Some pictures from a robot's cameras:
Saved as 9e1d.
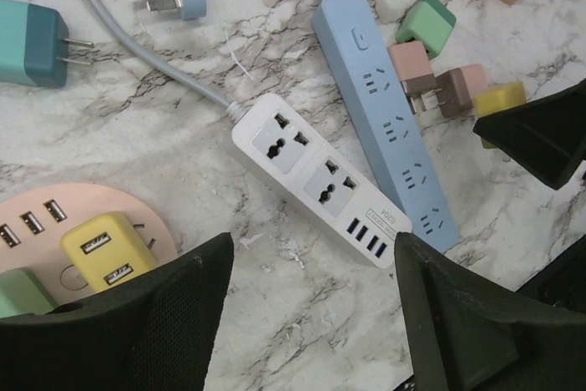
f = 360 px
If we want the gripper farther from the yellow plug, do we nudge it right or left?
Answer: Right.
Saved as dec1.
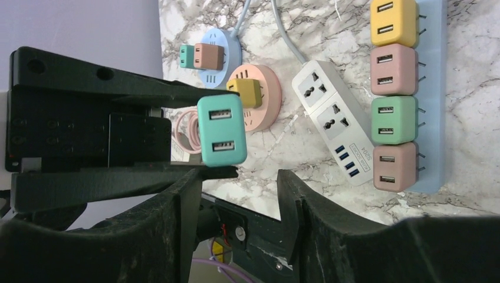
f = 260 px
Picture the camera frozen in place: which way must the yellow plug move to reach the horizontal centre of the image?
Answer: Left.
